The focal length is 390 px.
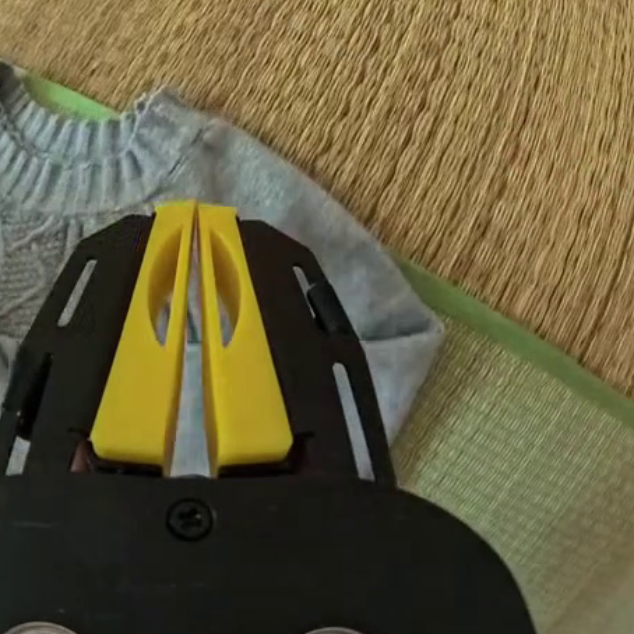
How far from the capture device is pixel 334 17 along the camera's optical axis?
0.708 feet

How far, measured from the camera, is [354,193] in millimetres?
227

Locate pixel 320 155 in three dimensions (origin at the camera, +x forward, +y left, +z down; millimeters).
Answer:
(226, -5, -95)

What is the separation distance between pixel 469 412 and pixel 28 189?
0.330 m

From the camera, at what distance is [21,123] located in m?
0.217

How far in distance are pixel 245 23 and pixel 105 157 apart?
139mm

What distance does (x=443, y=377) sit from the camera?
0.760ft

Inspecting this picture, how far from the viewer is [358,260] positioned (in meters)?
0.216

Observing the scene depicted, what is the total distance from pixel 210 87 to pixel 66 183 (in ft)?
0.405

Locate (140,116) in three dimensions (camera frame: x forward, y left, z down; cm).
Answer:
(21.1, 11.0, -12.7)

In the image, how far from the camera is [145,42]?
224 mm

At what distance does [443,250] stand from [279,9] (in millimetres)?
194

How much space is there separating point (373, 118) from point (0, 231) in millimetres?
276

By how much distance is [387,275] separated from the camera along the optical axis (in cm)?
21.6

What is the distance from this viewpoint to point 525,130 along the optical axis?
0.713 ft

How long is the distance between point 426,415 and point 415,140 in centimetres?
15.9

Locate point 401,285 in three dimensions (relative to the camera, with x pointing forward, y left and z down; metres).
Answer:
(0.216, -0.046, -0.015)

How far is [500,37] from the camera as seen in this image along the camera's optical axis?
0.211m
